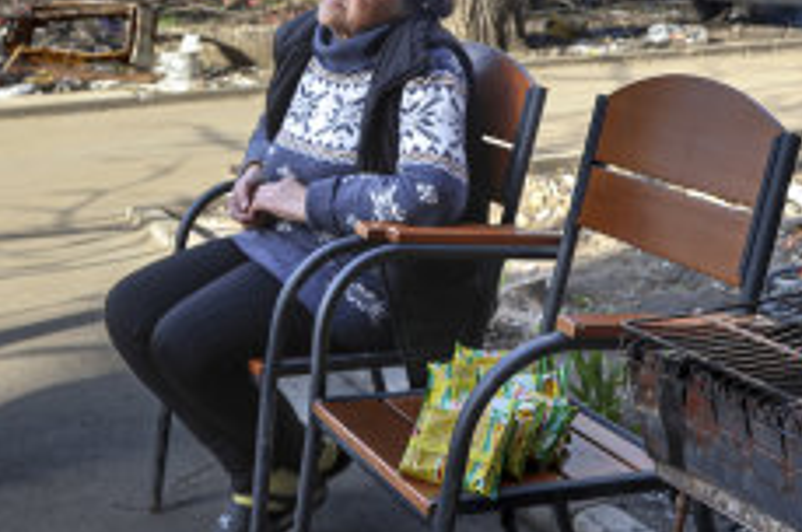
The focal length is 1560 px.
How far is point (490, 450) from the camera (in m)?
2.670
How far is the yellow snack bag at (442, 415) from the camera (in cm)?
281.9
